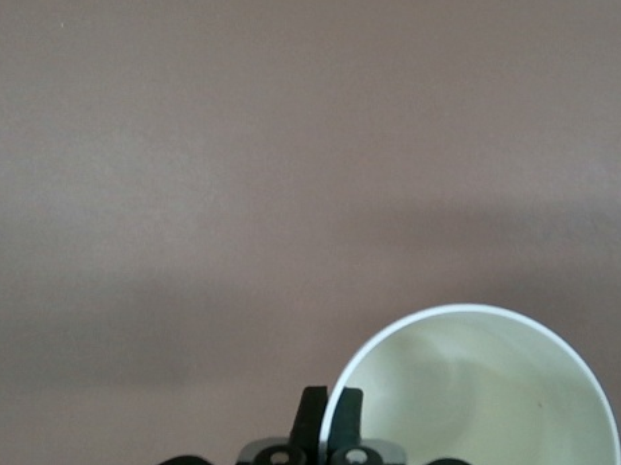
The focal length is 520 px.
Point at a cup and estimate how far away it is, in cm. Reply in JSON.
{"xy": [471, 382], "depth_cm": 19.9}
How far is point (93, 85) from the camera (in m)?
0.339
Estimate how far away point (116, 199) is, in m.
0.345
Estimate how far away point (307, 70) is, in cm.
35.0
